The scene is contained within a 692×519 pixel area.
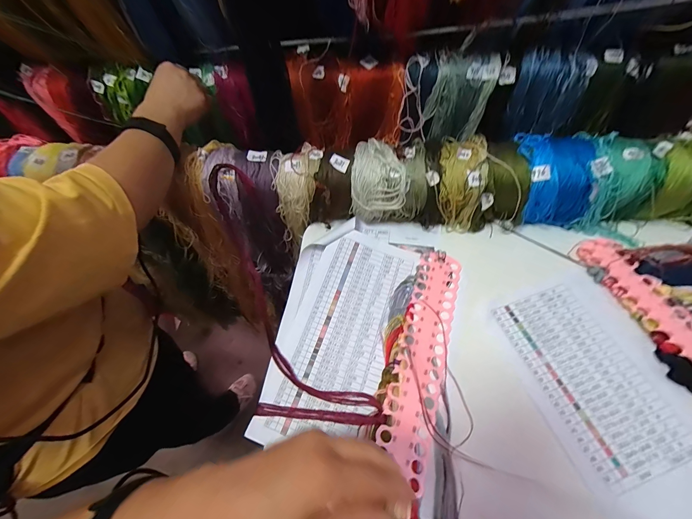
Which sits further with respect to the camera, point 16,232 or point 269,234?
point 269,234

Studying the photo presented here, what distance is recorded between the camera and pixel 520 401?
336mm

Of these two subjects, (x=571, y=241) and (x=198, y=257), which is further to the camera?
(x=198, y=257)

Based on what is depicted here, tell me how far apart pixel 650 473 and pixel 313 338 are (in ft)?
1.214

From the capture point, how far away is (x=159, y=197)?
38.3cm

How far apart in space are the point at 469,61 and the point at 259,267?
488 millimetres

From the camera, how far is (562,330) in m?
0.378

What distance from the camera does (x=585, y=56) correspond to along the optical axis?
440 mm

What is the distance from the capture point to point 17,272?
0.253 m

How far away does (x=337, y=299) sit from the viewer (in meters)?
0.417

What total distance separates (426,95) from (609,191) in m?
0.294

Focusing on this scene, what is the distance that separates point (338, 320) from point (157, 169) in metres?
0.291

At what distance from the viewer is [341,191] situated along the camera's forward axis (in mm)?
439

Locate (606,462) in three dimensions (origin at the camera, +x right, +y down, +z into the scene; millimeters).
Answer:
(262, 204, 303)

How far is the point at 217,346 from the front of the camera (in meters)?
1.353

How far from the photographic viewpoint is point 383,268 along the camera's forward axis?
0.440 meters

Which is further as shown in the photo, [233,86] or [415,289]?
[233,86]

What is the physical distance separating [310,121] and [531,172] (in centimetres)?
34.6

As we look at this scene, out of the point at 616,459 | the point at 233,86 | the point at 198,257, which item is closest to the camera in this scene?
the point at 616,459

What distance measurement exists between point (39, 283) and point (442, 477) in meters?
0.425

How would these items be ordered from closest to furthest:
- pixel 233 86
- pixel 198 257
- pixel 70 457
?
pixel 70 457, pixel 233 86, pixel 198 257

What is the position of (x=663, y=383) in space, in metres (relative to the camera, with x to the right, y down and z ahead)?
(0.354, 0.138, 0.337)

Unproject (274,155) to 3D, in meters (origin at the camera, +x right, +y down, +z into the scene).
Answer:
(-0.106, -0.155, 0.450)
